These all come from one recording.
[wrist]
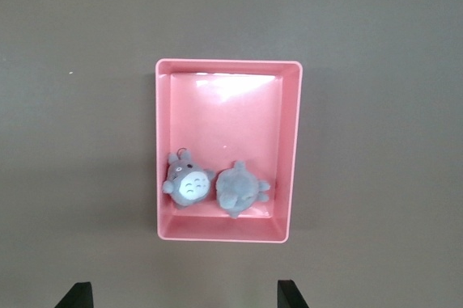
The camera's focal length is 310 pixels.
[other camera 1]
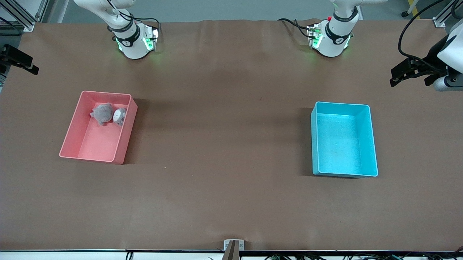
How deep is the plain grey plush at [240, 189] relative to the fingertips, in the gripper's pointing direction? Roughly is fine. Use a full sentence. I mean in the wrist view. Depth-wise, along the approach, the plain grey plush at [240, 189] lies in front of the fingers by 426mm.
